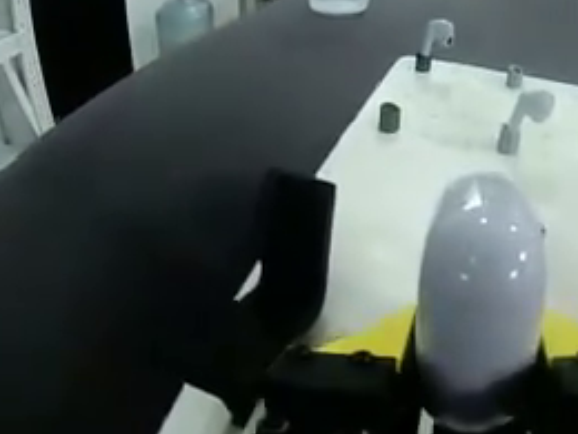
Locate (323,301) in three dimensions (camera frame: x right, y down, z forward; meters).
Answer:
(0.010, 0.026, 0.144)

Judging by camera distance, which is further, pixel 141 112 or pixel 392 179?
pixel 141 112

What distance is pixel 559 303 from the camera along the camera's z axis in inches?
5.28

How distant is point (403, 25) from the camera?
0.379 metres

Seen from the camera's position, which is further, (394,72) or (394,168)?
(394,72)

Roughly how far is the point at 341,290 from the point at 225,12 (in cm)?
251.1

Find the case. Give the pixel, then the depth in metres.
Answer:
(481, 279), 0.071 metres

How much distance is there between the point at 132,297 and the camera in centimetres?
16.8

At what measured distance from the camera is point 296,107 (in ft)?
0.877

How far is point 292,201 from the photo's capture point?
5.25 inches

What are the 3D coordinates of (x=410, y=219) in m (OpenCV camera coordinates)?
(0.047, 0.001, 0.177)

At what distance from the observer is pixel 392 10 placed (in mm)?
415

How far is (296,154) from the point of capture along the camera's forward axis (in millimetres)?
229

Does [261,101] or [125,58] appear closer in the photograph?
[261,101]

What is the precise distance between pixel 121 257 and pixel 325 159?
0.352 ft

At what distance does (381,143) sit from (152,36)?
2.132m

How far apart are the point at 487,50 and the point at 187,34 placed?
1.677 m

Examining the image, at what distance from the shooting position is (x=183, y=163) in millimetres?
231
